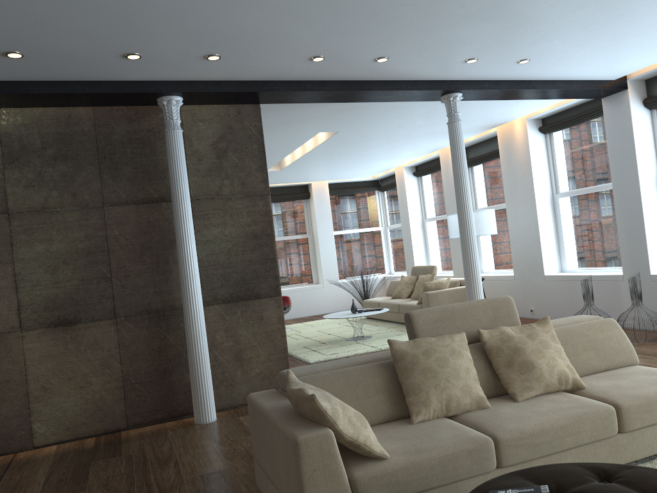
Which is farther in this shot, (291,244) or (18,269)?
(291,244)

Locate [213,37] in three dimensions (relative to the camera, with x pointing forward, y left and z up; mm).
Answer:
(4099, 830, 1505)

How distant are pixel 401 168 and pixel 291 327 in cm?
411

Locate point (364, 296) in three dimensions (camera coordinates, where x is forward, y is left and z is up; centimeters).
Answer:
(1197, -76, -105)

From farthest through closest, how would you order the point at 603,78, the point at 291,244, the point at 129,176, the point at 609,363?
the point at 291,244, the point at 603,78, the point at 129,176, the point at 609,363

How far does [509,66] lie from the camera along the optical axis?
18.5ft

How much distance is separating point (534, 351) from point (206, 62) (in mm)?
3276

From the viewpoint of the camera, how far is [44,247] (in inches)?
193

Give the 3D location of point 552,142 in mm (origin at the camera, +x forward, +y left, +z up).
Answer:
(8479, -3332, 1554)

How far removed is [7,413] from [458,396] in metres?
3.79

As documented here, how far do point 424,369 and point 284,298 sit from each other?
26.5 feet

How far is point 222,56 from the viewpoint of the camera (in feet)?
14.7

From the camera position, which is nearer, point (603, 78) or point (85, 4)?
point (85, 4)

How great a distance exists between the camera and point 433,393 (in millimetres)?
3115

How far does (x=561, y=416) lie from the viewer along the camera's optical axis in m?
2.96

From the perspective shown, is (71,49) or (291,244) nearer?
(71,49)

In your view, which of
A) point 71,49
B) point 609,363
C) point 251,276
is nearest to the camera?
point 609,363

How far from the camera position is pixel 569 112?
8008 millimetres

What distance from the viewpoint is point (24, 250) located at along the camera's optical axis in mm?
4846

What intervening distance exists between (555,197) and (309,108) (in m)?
4.25

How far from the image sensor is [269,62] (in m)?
4.75

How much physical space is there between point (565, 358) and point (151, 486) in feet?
8.96

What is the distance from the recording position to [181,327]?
17.3 ft
